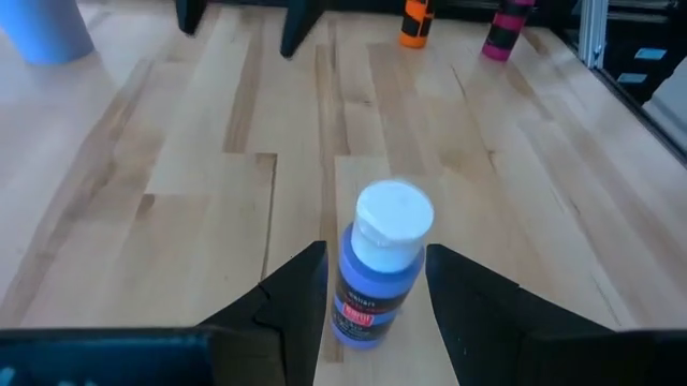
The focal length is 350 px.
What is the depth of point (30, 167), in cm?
24.0
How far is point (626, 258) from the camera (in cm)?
24.0
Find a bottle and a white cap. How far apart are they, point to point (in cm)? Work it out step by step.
Bottle: at (382, 239), depth ≈ 11.4 cm
White cap: at (394, 210), depth ≈ 11.9 cm
Gap across the image ≈ 1.0 cm
Depth gap = 11.9 - 11.4 = 0.5 cm
Total distance = √(gap across the image² + depth gap²) = √(1.0² + 0.5²) = 1.1 cm
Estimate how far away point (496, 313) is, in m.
0.066
